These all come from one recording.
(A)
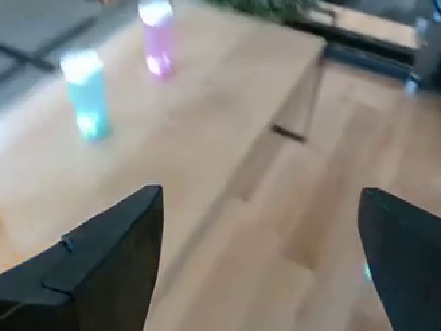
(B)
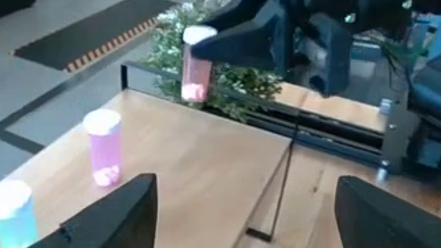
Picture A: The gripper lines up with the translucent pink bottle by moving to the left.
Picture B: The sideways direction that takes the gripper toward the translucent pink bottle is left.
